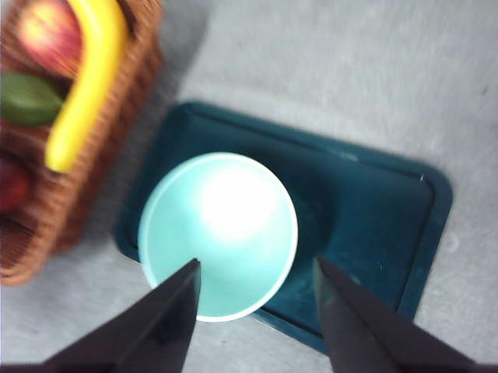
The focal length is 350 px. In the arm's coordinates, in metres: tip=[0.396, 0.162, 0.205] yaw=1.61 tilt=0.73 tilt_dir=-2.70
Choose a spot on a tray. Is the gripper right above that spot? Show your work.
Tray: at (372, 209)
Going straight down, the gripper lands at: (325, 282)
Error right in the image ≈ 0.039 m
Error up in the image ≈ 0.057 m
Image right, in the arm's axes = (cos(yaw), sin(yaw)) = (cos(1.61), sin(1.61)) = (-0.039, 0.999)
Image up, in the arm's axes = (-sin(yaw), cos(yaw)) = (-0.999, -0.039)
Move = error right × image right + error up × image up = 0.039 × (-0.039, 0.999) + 0.057 × (-0.999, -0.039) = (-0.058, 0.037) m
New position = tip + move = (0.396, 0.162) + (-0.058, 0.037) = (0.338, 0.199) m
Length of the move = √((-0.058)² + 0.037²) = 0.069 m
Lined up (within 0.02 m)? 0.069 ≥ 0.02, so no
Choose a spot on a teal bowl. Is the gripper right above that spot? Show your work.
Teal bowl: at (220, 210)
Going straight down, the gripper lands at: (325, 282)
Error right in the image ≈ -0.087 m
Error up in the image ≈ 0.061 m
Image right, in the arm's axes = (cos(yaw), sin(yaw)) = (cos(1.61), sin(1.61)) = (-0.039, 0.999)
Image up, in the arm's axes = (-sin(yaw), cos(yaw)) = (-0.999, -0.039)
Move = error right × image right + error up × image up = -0.087 × (-0.039, 0.999) + 0.061 × (-0.999, -0.039) = (-0.058, -0.089) m
New position = tip + move = (0.396, 0.162) + (-0.058, -0.089) = (0.338, 0.073) m
Length of the move = √((-0.058)² + (-0.089)²) = 0.106 m
Lined up (within 0.02 m)? 0.106 ≥ 0.02, so no
